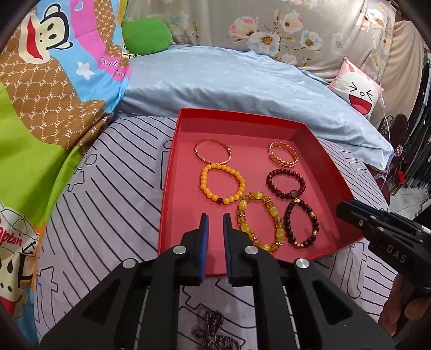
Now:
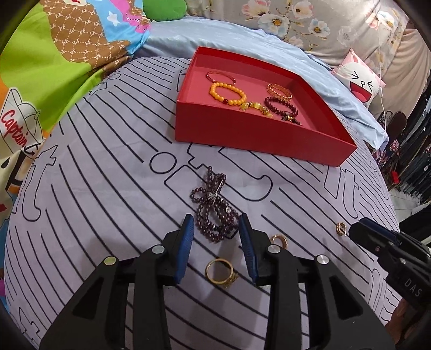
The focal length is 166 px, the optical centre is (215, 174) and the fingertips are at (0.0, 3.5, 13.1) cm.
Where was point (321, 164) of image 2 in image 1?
[329, 256]
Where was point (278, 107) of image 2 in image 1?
[283, 186]
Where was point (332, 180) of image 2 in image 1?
[338, 271]
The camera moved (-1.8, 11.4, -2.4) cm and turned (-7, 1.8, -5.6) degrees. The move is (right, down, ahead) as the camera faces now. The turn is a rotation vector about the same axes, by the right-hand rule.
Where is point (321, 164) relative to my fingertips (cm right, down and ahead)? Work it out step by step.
Same point in image 1: (329, 256)
Lens distortion: too large to triangulate
Estimated depth ~ 20.2 cm
Right of the camera ~ 15.1 cm
Down from the camera ~ -1.5 cm
Offset = (right, down, depth) - fingertips = (15.1, -1.5, 20.2) - (0.0, 3.5, 13.1) = (15.1, -5.0, 7.1) cm
Between the fingers? no
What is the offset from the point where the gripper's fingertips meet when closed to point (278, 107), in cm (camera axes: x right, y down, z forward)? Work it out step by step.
Same point in image 1: (283, 186)
Lens distortion: too large to triangulate
Estimated depth ~ 26.2 cm
Right of the camera ~ 11.2 cm
Down from the camera ~ -12.0 cm
Offset = (right, down, depth) - fingertips = (11.2, -12.0, 26.2) - (0.0, 3.5, 13.1) = (11.2, -15.5, 13.1) cm
Between the fingers? no
